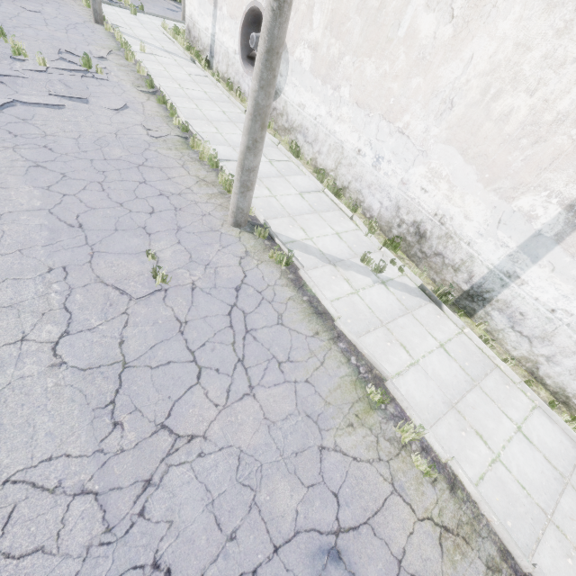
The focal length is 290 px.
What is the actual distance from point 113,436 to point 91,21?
2106cm

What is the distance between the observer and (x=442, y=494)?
4.42 metres

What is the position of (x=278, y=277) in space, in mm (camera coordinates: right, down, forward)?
(-214, -234, 6508)

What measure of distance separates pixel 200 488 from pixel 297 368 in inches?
88.6

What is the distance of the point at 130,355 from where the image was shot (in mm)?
4457

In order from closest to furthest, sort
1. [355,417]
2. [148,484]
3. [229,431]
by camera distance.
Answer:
[148,484] < [229,431] < [355,417]

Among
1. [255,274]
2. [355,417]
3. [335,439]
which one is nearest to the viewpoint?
[335,439]

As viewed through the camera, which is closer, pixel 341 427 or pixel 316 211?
pixel 341 427

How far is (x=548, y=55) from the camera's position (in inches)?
209

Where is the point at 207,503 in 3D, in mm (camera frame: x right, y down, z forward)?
(-995, 2662, 3557)

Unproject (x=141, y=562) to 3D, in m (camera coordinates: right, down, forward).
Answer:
(-1.57, 2.93, 3.08)

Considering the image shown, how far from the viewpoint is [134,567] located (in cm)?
304

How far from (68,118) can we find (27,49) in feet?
17.7

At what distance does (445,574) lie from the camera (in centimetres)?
377

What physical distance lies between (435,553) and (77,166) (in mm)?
10225

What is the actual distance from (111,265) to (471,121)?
826cm

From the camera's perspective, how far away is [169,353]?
466 cm

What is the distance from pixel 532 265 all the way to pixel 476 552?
17.8 ft

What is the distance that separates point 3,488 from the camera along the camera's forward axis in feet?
10.3

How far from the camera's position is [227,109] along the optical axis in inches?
486

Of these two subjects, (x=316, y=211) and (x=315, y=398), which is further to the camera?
(x=316, y=211)

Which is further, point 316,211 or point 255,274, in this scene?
point 316,211

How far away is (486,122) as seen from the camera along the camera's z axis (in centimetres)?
629
